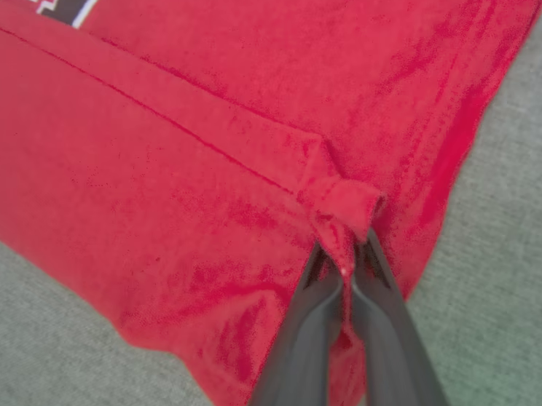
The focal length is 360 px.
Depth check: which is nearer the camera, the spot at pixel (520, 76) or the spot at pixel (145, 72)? The spot at pixel (520, 76)
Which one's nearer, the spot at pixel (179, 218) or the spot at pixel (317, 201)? The spot at pixel (317, 201)
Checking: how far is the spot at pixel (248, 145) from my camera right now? 11.8 cm
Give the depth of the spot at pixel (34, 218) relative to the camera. 14.0 cm
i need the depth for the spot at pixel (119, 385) 12.5 cm
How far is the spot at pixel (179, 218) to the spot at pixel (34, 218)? 5.6 cm
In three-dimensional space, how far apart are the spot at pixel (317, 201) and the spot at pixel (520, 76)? 7.6 cm
